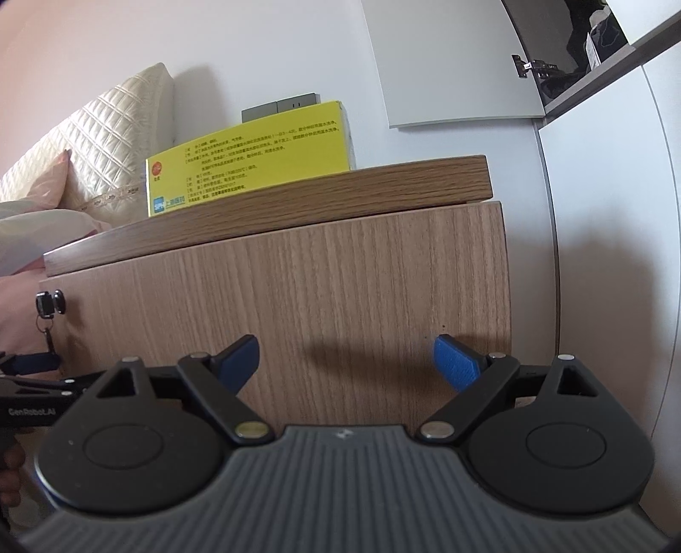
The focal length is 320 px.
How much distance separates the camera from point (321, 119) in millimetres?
188

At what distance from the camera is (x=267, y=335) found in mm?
163

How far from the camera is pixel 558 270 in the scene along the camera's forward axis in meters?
0.586

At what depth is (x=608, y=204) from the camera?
0.375 metres

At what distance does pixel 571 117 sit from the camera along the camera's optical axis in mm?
420

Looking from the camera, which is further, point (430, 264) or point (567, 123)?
point (567, 123)

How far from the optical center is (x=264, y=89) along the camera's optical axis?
0.631 meters

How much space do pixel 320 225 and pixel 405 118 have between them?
0.525 m

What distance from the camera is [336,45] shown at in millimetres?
603

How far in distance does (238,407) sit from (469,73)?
715 millimetres

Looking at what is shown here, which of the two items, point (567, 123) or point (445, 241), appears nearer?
point (445, 241)

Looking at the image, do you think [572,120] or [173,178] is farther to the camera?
[572,120]

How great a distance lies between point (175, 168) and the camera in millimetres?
206

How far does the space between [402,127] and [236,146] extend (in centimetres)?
49.4

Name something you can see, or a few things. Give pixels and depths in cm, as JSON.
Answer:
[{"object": "smooth yellow cardboard box", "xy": [256, 162], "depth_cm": 19.7}]

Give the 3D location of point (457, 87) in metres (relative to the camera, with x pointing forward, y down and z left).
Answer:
(0.561, -0.367, -0.233)

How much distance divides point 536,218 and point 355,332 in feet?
2.019

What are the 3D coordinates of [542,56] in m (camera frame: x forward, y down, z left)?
(0.516, -0.483, -0.460)
